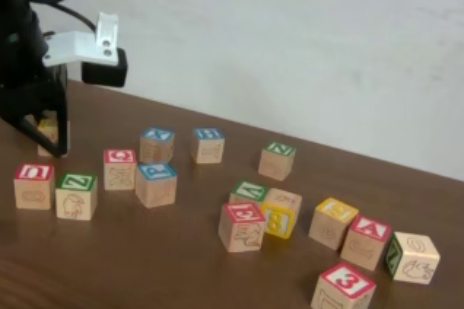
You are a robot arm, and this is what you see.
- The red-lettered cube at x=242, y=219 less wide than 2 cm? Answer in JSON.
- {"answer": false}
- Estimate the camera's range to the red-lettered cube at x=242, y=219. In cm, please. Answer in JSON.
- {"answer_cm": 39.2}
